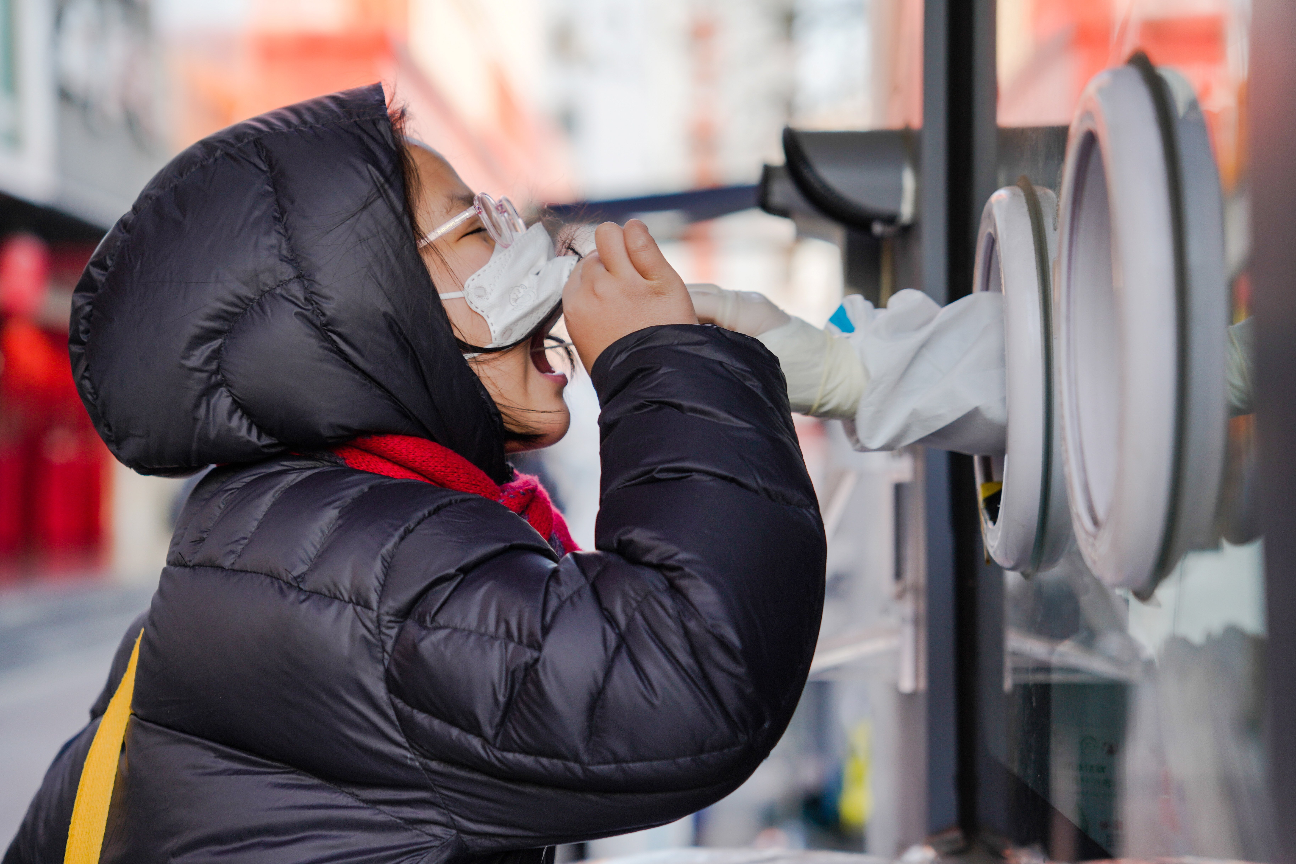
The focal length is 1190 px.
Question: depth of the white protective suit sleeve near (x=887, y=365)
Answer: Depth: 78.0 centimeters.

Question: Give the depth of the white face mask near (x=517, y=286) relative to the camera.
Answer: 83.2 centimeters.

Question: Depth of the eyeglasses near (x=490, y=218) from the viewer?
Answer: The eyeglasses near (x=490, y=218) sits about 83.3 centimeters away.

